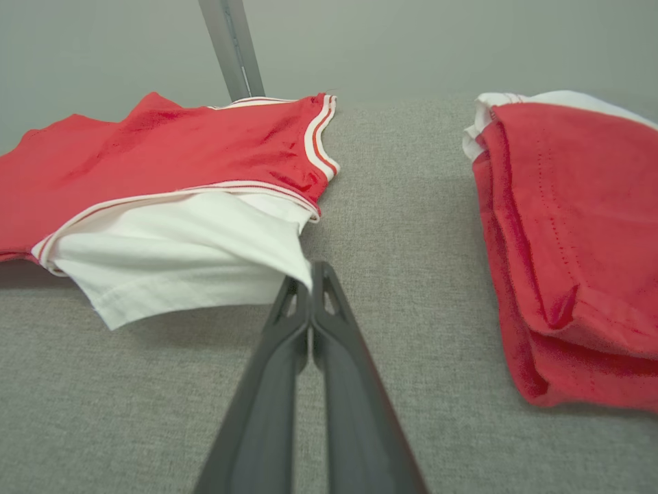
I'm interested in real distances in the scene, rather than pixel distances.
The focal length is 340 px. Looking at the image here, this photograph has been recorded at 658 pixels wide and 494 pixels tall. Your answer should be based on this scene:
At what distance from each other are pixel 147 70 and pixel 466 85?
612 mm

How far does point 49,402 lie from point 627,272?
0.873 ft

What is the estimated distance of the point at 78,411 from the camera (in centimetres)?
15.4

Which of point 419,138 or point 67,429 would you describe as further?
point 419,138

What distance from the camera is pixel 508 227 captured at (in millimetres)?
155

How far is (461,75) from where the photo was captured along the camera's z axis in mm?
621

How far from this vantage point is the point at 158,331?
6.99 inches

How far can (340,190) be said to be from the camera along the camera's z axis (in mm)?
240

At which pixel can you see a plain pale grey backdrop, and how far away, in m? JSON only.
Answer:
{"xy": [477, 41], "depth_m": 0.581}

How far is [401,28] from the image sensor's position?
1.891 feet

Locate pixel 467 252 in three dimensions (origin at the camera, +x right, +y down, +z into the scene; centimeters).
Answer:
(7.6, 0.3, 19.5)

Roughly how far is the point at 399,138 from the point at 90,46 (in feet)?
2.234

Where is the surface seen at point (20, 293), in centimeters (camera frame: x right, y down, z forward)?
(-20.6, 3.2, 20.5)

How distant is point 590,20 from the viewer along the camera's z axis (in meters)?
0.543

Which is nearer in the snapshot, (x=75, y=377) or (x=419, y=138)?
(x=75, y=377)

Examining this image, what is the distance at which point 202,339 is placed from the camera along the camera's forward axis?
0.173 meters

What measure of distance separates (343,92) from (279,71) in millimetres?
131

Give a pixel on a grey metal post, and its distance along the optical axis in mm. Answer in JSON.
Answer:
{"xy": [234, 49], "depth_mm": 614}

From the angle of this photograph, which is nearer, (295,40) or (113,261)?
(113,261)
